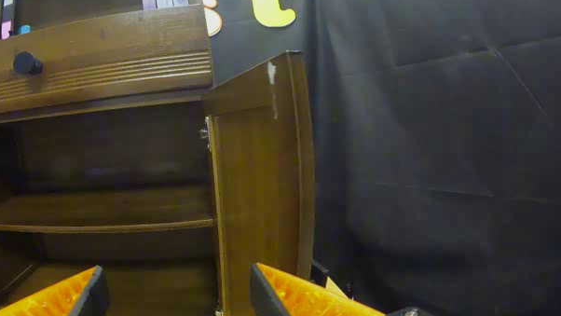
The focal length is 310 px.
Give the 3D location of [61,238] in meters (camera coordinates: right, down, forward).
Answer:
(-0.583, 0.276, 0.640)

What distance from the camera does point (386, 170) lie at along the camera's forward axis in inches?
33.70

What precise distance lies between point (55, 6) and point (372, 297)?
137.9 centimetres

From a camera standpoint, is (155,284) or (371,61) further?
(371,61)

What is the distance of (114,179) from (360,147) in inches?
29.29

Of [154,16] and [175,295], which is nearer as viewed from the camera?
[154,16]

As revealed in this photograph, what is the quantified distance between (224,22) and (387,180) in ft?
2.822

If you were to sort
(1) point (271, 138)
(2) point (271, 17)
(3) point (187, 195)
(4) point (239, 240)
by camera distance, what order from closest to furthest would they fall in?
1. (1) point (271, 138)
2. (4) point (239, 240)
3. (3) point (187, 195)
4. (2) point (271, 17)

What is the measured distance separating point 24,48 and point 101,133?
13.49 inches

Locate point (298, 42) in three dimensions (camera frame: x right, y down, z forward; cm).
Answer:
(9.8, -50.3, 110.1)

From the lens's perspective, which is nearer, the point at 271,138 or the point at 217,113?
the point at 271,138

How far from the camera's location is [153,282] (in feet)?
2.038

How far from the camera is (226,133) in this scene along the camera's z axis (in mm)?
325

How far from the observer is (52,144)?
57.2 centimetres

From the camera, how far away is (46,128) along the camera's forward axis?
1.836 ft

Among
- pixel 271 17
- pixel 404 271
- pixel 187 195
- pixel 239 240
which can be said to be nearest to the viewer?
pixel 239 240

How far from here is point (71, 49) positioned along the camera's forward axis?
33.1 centimetres

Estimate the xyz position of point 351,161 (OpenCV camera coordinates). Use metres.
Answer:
(0.247, 0.017, 1.004)

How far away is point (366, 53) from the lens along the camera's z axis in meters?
0.880

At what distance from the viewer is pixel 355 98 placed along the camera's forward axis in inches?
38.06

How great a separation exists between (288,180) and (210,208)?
325 mm

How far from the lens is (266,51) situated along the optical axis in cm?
107.4

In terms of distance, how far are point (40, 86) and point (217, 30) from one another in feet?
2.753
